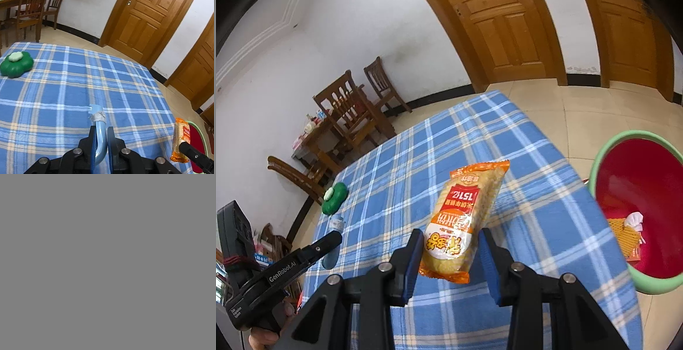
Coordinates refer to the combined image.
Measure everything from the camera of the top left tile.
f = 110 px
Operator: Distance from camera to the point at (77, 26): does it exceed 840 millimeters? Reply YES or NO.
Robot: YES
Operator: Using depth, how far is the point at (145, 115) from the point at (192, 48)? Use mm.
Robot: ~1754 millimeters
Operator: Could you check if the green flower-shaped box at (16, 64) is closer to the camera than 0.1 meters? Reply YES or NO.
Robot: NO
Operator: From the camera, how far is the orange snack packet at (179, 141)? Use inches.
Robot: ~5.7 inches
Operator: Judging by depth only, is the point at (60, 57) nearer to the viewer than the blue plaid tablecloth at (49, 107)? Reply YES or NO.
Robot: NO
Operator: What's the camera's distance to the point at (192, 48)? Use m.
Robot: ~1.308 meters
